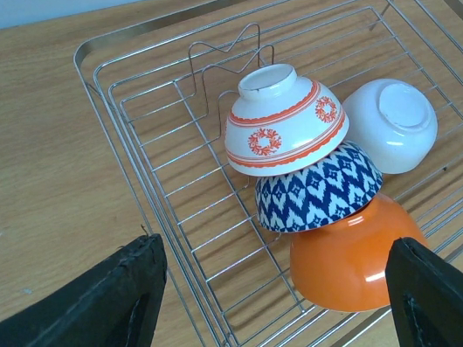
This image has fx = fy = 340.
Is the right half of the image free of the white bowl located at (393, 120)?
no
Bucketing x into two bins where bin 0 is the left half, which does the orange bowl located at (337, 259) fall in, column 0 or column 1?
column 1
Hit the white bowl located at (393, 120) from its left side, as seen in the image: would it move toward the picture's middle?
no
